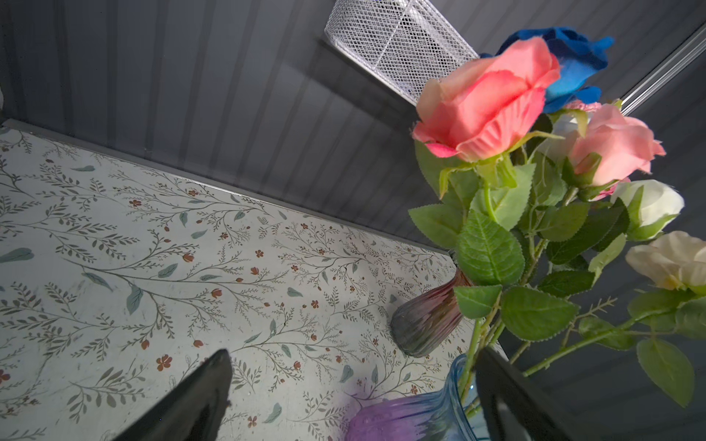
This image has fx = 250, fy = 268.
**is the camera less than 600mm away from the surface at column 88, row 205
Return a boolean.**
true

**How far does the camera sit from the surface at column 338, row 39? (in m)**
0.342m

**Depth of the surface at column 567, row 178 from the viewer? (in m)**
0.223m

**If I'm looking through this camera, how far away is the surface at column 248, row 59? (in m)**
0.435m

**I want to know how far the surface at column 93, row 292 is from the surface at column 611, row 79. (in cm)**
110.1cm

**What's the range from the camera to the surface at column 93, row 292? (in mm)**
311mm

